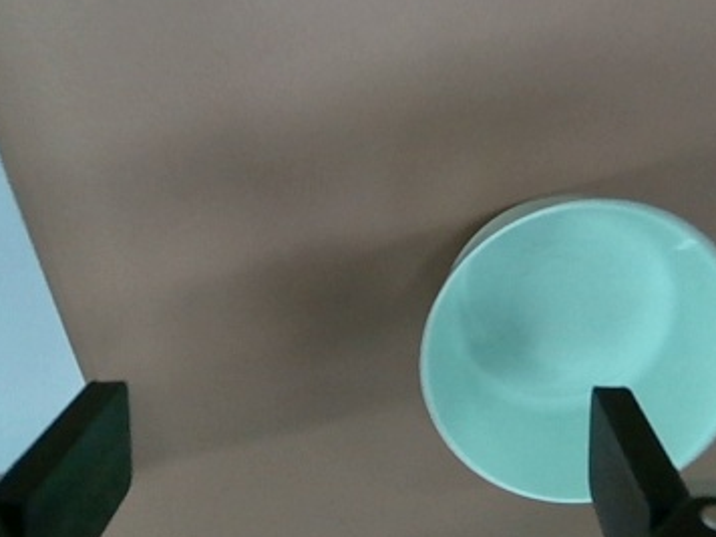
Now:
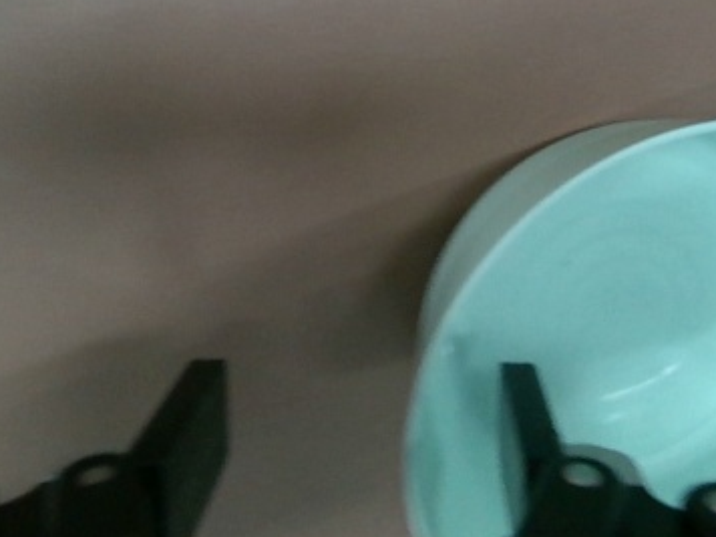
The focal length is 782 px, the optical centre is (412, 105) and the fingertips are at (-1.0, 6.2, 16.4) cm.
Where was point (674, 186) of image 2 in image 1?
[594, 233]
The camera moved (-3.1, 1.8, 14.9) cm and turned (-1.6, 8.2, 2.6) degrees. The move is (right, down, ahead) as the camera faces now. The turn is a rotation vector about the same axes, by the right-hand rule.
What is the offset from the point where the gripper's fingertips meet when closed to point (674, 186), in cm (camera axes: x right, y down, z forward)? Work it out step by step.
In image 1: (594, 233)
Lens distortion: small
With the camera's turn undone = (594, 233) rotated by (1.6, -8.2, -2.6) degrees = (484, 202)
Shift in x = 484 − 674 = -190 px
Pixels from centre = 484 − 412 = 72 px
Depth = (focal length × move right − pixels from centre × move ahead) ÷ shift = (782 × (-3.1) − 72 × 14.9) ÷ (-190) = (-2424.2 − 1072.8) ÷ (-190) = -3497 ÷ (-190) = 18.4 cm
Right of the camera = (x − centre x) × depth ÷ focal length = (674 − 412) × 18.4 ÷ 782 = 6.2 cm
Down from the camera = (y − centre y) × depth ÷ focal length = (186 − 105) × 18.4 ÷ 782 = 1.9 cm
Offset = (right, down, depth) − fingertips = (6.2, 1.9, 18.4) − (-1.0, 6.2, 16.4) = (7.2, -4.3, 2.0) cm
If I closed now, would that point be between the fingertips? no
